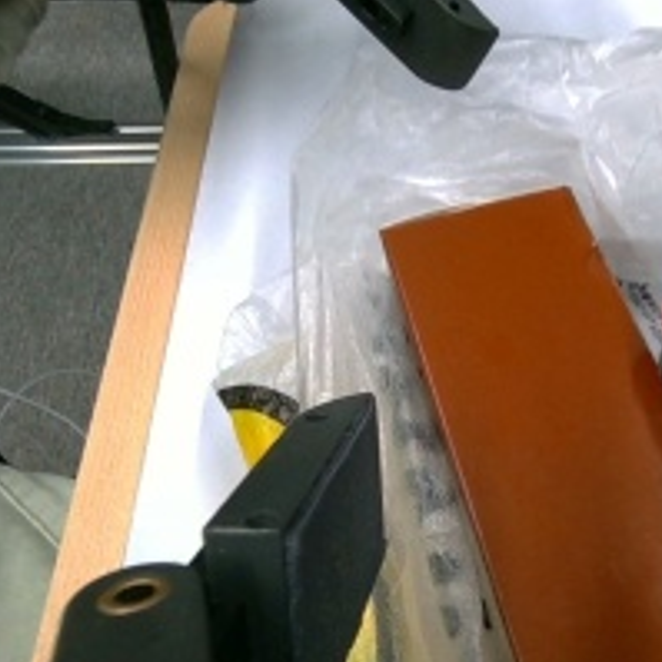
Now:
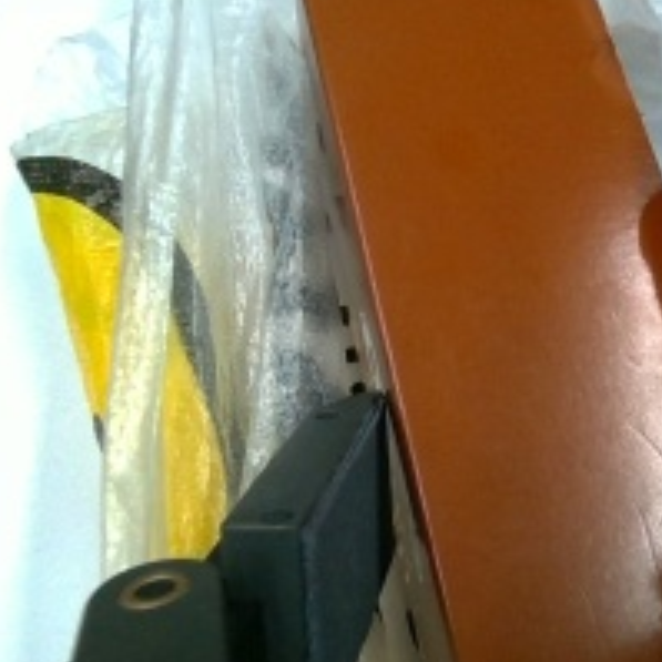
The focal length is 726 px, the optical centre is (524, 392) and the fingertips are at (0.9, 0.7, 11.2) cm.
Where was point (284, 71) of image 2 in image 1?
[377, 293]
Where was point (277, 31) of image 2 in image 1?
[372, 271]
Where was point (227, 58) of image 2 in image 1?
[342, 292]
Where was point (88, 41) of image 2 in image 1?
[254, 303]
